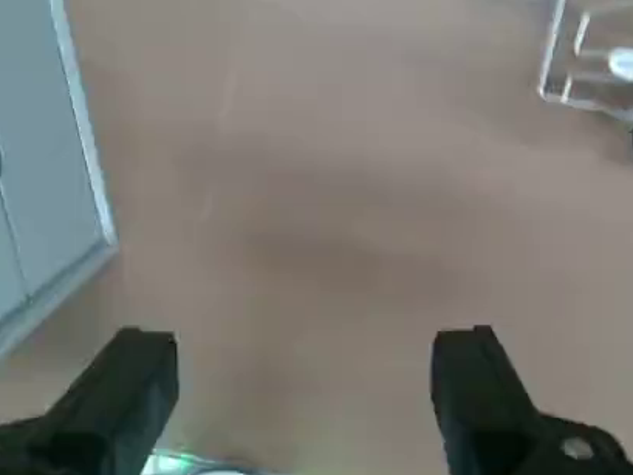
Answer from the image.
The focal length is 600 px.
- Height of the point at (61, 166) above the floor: 0.065m
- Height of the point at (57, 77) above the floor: 0.034m
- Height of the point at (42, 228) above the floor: 0.120m
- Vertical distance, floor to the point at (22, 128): 0.113m
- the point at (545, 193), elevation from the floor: 0.000m
